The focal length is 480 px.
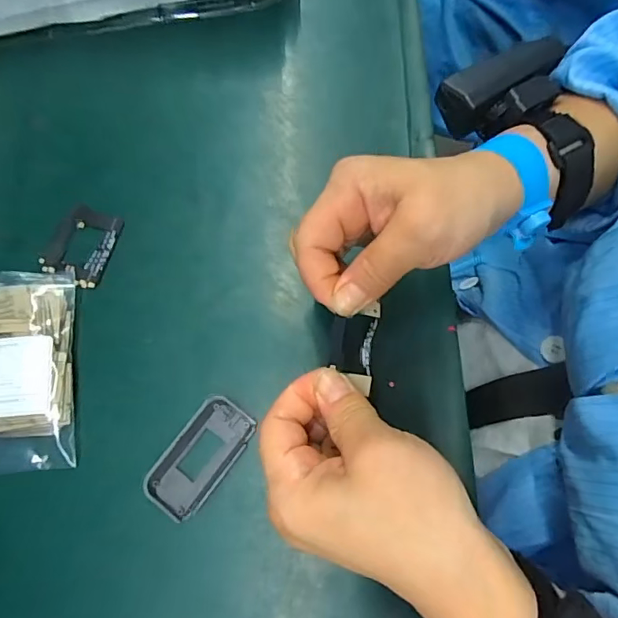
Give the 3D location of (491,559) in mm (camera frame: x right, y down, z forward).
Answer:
(71, 97, 188)

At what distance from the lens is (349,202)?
23.9cm

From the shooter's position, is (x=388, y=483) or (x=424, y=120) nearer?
(x=388, y=483)

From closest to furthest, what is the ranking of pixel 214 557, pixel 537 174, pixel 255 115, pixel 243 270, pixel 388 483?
pixel 388 483 < pixel 537 174 < pixel 214 557 < pixel 243 270 < pixel 255 115

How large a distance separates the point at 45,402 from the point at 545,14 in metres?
0.650

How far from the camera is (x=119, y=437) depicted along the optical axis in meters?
0.318

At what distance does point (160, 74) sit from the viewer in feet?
1.321

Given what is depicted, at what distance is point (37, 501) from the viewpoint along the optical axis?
0.304 meters

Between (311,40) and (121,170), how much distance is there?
192 mm

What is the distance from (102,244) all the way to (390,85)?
0.847 ft

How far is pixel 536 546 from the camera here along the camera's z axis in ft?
1.076

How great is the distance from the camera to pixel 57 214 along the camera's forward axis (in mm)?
360

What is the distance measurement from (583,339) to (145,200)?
30.6 centimetres

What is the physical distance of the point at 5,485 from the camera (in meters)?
0.306

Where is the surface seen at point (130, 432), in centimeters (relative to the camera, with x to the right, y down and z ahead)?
(-11.8, 8.1, 32.0)

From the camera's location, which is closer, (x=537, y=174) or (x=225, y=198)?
(x=537, y=174)

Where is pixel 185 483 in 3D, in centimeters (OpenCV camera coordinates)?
(-7.8, 11.0, 30.6)

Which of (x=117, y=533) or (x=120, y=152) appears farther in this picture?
(x=120, y=152)

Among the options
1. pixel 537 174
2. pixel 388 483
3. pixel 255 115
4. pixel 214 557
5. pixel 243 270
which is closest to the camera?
pixel 388 483

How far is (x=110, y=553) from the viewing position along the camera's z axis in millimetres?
295

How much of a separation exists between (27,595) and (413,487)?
258 millimetres

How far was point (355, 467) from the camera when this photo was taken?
0.194 m

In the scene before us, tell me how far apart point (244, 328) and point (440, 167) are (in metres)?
0.170
